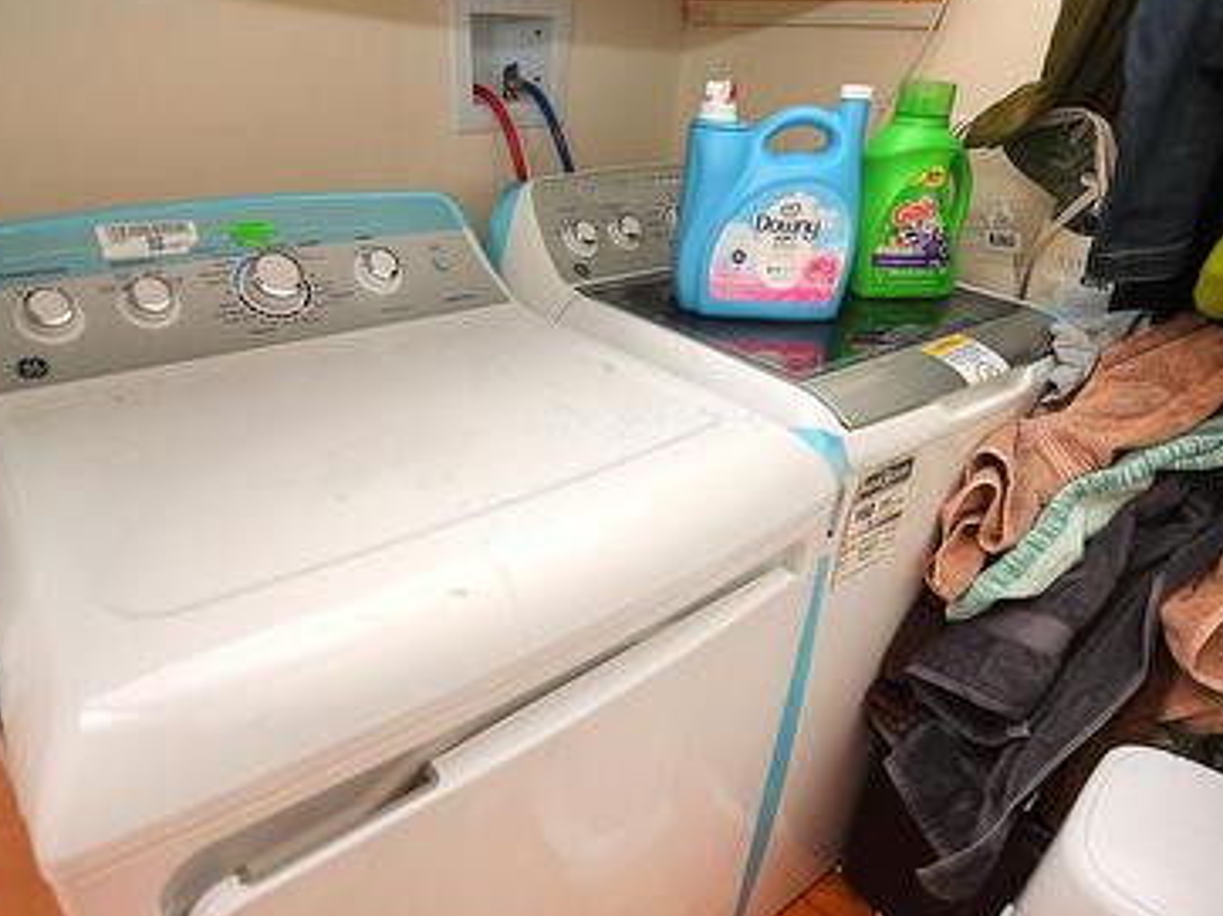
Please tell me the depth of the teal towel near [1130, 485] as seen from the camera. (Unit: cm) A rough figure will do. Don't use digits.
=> One hundred twelve centimetres.
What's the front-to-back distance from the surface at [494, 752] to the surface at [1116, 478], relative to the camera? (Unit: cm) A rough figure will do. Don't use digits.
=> Thirty-four centimetres.
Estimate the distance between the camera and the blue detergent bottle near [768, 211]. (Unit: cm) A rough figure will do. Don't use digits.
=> One hundred eighteen centimetres.
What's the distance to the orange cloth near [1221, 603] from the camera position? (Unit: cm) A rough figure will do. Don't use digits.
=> One hundred five centimetres.
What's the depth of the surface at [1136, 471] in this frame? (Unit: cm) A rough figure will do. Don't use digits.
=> One hundred eleven centimetres.
